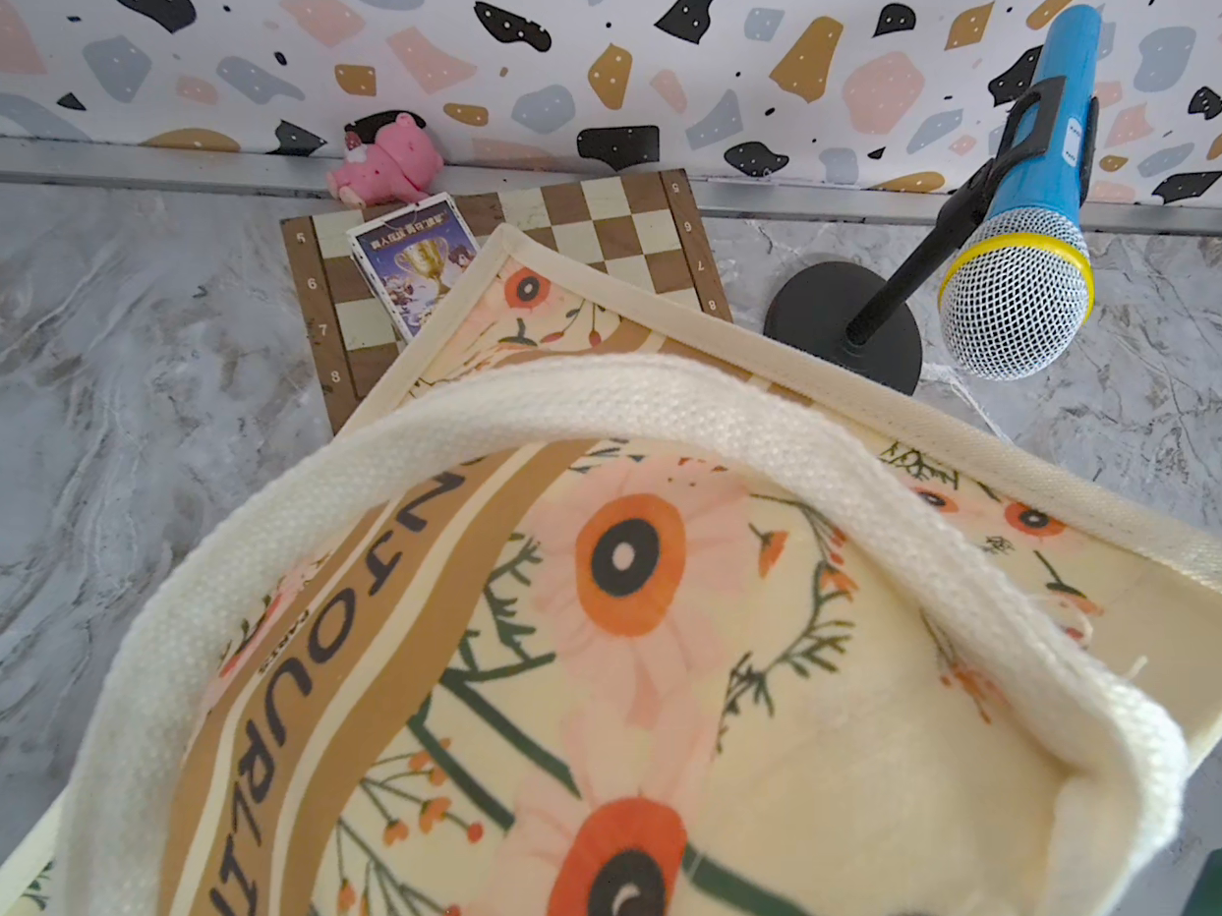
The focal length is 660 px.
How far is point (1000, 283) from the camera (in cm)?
23.4
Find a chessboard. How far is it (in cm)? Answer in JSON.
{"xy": [623, 224], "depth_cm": 39.8}
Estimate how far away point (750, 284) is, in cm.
45.1
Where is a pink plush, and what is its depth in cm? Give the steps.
Position in the image: (387, 171)
Edges: (328, 183), (435, 149)
Apparent size = sqrt((435 - 328)^2 + (183 - 149)^2) = 112 px
Real size: about 6.4 cm
Depth = focal length * real size / apparent size = 660 * 6.4 / 112 = 37.7 cm
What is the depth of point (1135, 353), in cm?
52.8
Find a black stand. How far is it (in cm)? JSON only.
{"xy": [840, 314], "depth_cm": 44.5}
